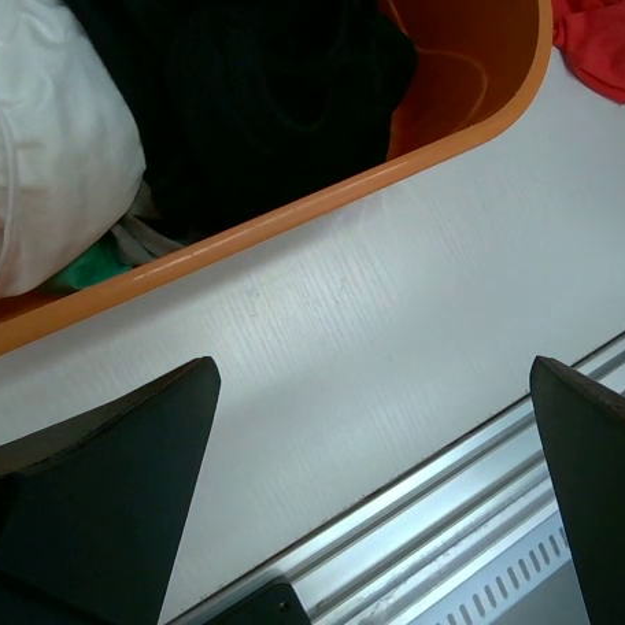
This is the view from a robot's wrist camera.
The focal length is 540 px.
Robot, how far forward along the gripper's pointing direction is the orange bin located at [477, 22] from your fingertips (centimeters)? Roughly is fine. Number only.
22
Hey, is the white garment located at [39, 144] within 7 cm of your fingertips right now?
No
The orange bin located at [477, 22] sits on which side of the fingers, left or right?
right
